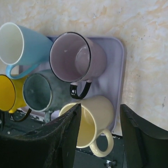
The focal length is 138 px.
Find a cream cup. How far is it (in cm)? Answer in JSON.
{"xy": [97, 115], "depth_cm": 23.4}
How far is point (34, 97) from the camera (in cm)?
31.3
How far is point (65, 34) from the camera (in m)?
0.238
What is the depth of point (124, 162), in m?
0.305
